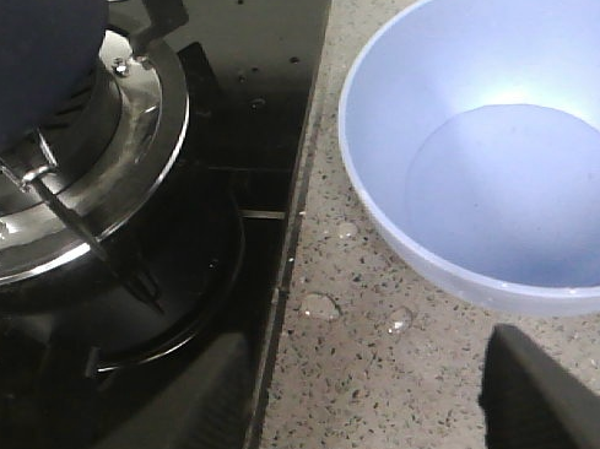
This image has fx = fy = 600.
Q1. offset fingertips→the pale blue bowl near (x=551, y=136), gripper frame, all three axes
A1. Right 8.9 cm, up 0.2 cm and forward 18.4 cm

